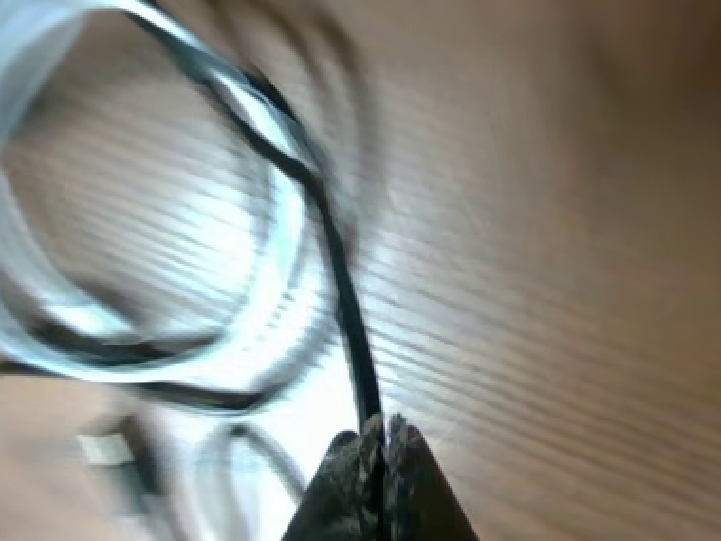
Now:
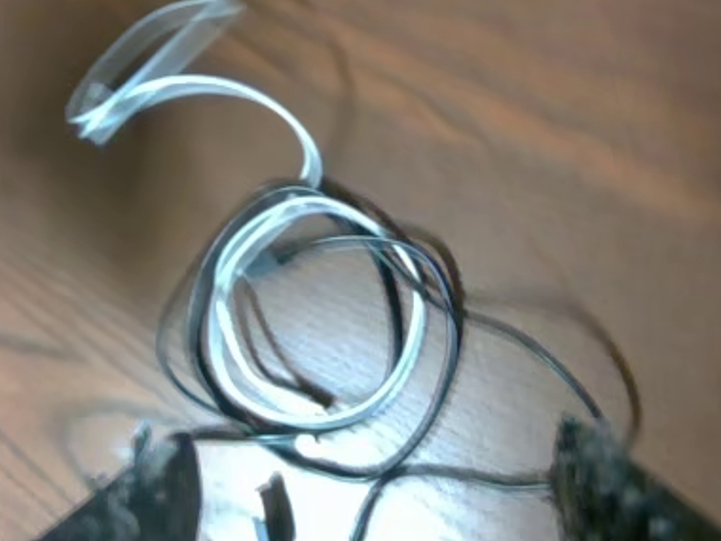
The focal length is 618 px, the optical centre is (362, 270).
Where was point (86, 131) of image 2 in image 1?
out of view
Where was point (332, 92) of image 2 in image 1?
out of view
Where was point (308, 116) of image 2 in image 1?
out of view
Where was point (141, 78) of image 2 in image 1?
out of view
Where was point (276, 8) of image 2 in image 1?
out of view
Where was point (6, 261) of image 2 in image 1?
out of view
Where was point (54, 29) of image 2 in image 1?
out of view
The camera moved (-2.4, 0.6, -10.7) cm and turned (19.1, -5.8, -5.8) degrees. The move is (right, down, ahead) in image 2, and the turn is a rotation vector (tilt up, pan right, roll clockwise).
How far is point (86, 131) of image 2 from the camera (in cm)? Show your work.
Same point in image 1: out of view, so can't triangulate
Depth by eye ~ 34.0 cm
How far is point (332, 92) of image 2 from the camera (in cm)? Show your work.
Same point in image 1: out of view, so can't triangulate
Depth by eye ~ 29.2 cm
